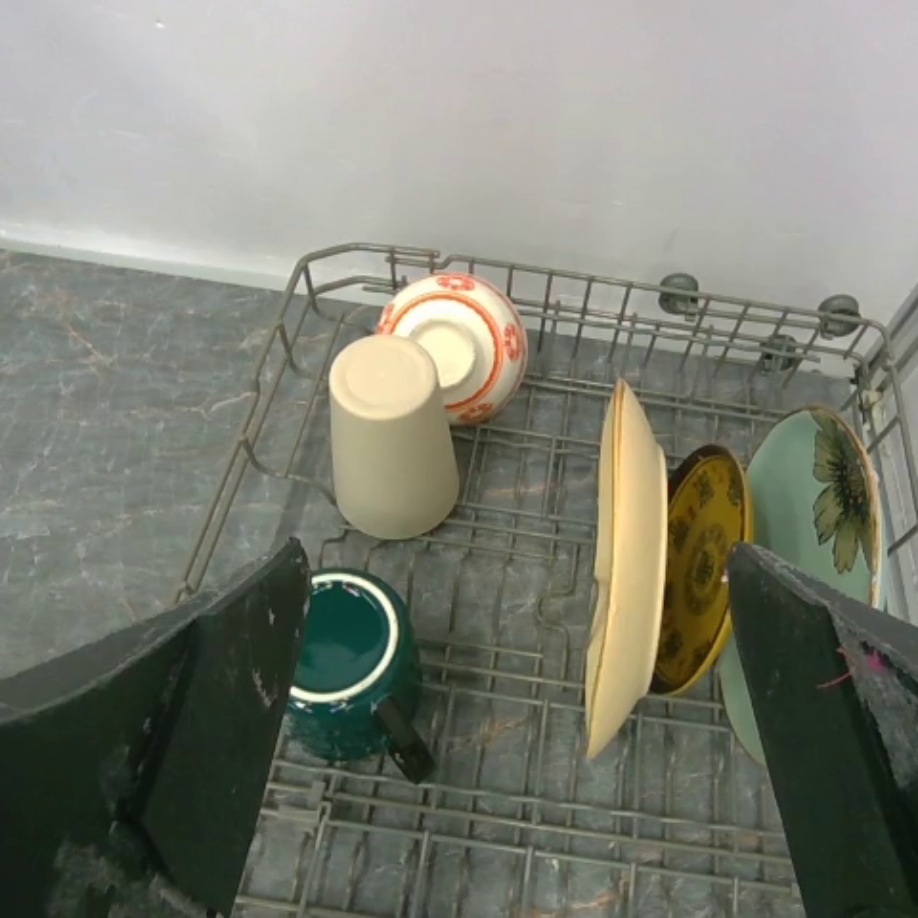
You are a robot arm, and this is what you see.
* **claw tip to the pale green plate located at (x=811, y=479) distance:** 32.3cm
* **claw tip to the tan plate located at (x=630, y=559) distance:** 17.3cm
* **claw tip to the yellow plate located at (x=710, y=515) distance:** 33.1cm
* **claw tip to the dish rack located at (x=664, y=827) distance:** 35.4cm
